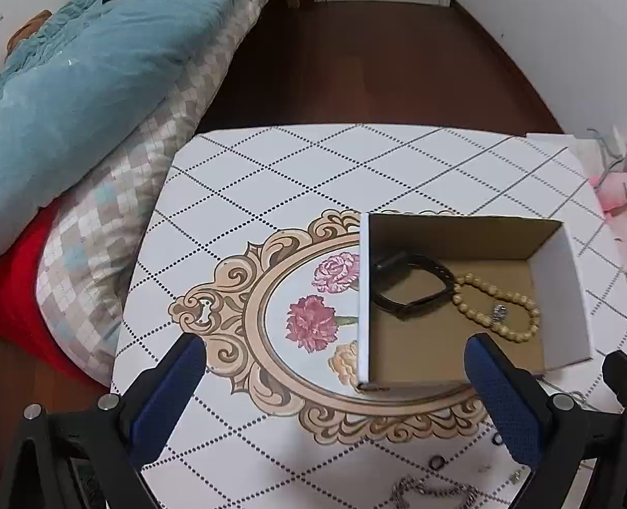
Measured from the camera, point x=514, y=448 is 6.0 centimetres away.
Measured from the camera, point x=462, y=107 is 102.3 centimetres away.
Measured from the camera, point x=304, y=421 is 22.7 centimetres away.
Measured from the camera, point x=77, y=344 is 27.6 centimetres away.
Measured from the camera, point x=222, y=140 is 37.5 centimetres away.
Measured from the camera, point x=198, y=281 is 29.0 centimetres away.
